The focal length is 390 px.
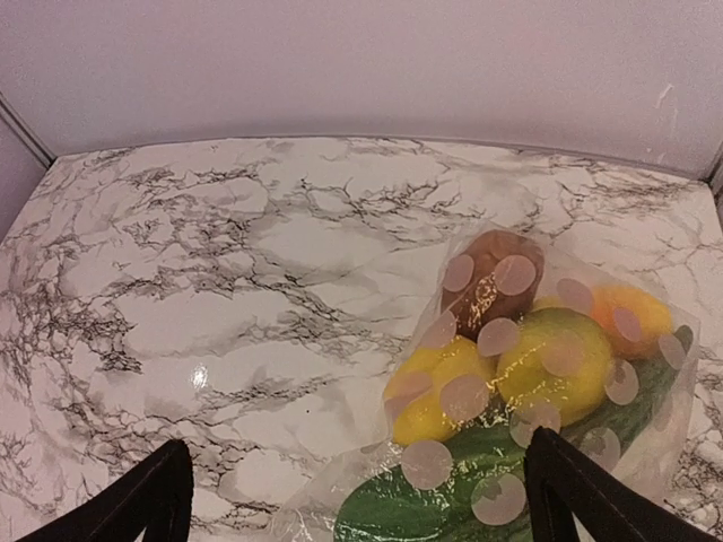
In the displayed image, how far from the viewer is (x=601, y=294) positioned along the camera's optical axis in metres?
0.21

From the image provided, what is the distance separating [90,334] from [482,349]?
0.41m

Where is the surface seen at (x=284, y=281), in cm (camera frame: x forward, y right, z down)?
(35.5, -6.3, 1.3)

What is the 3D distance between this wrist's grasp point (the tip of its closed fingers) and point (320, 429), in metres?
0.20

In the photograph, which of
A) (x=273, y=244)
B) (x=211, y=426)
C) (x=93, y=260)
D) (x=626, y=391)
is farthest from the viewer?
(x=93, y=260)

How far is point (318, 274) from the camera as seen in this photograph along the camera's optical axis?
0.35m

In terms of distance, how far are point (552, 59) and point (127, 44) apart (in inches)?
20.13

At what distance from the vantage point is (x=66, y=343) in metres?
0.38

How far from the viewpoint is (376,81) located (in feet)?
1.27

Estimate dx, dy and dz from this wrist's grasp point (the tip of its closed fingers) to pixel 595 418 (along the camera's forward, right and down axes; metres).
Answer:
(0.073, 0.127, 0.027)

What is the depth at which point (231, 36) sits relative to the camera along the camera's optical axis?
37.3cm

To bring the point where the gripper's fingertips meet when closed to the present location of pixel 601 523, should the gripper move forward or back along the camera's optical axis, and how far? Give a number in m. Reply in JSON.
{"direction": "back", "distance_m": 0.038}

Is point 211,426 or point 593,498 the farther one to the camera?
point 211,426

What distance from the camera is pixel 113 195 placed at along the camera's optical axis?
0.50 metres

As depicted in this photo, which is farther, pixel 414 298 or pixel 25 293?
pixel 25 293

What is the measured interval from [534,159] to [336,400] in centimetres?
30.6

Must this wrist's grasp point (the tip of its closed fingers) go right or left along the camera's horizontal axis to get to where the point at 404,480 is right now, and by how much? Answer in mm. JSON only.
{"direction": "right", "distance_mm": 25}

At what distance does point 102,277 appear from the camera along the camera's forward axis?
0.42 metres

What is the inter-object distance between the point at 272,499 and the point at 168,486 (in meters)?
0.22

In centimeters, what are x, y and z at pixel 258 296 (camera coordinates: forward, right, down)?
(35.3, -8.7, 2.6)

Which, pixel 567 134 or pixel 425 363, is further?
pixel 567 134

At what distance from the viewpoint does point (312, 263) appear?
358 millimetres

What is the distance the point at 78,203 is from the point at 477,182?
59.6 centimetres

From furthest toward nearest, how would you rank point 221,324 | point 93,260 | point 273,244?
point 93,260 → point 273,244 → point 221,324

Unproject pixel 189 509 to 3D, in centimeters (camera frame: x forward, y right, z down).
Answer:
(8.6, -4.5, 6.6)

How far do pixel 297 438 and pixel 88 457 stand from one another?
0.762ft

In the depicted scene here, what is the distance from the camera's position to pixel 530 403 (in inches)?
6.74
